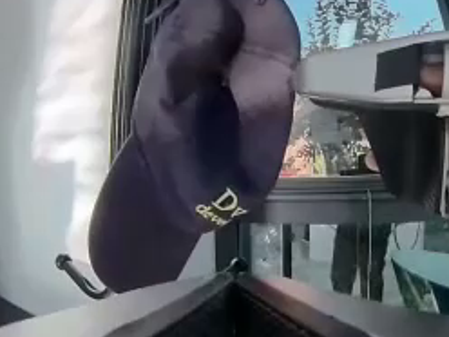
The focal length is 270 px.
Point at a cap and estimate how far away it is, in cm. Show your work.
Location: (198, 163)
Endpoints: (132, 114), (279, 165)
Span in the image = √((279 - 132)² + (165 - 114)²) = 156 px
True span ≈ 10.6 cm
Distance = focal length × true span / span in the image = 270 × 10.6 / 156 = 18.3 cm
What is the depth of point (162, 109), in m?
0.168
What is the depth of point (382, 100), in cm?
12.5
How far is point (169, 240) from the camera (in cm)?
19.4
